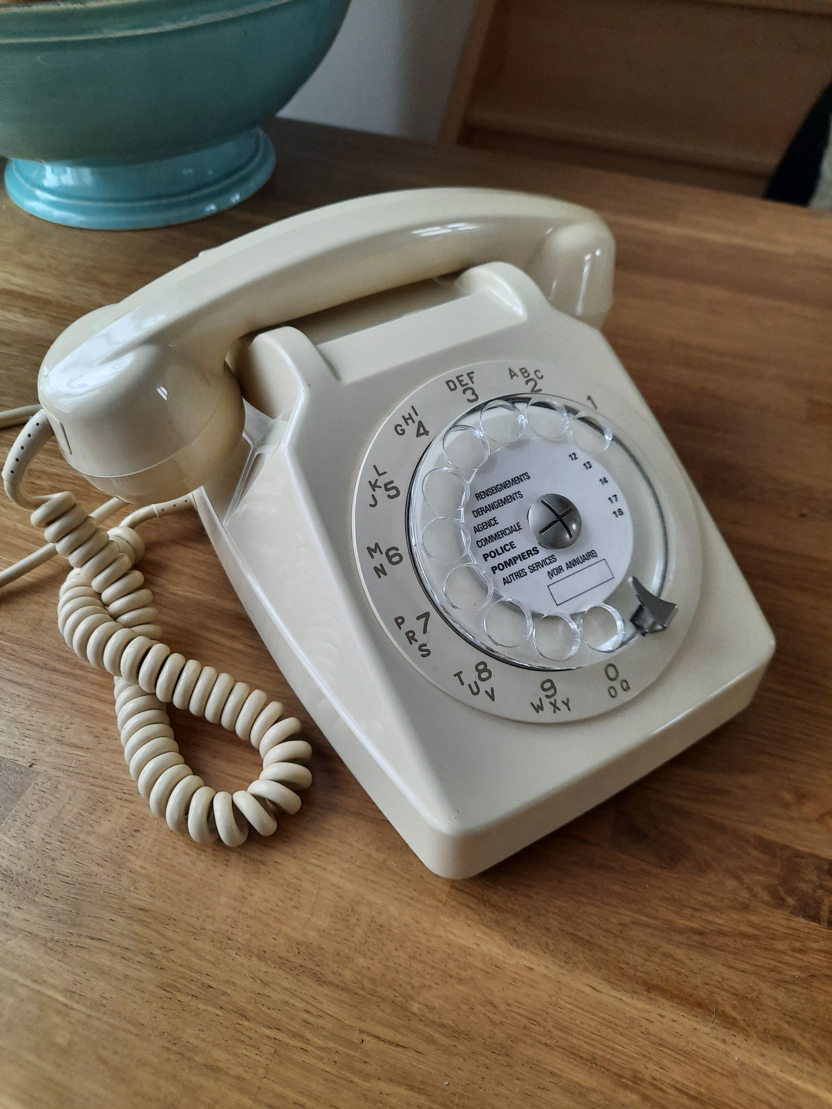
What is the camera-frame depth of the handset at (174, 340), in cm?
29.8
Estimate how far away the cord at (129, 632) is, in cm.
25.7
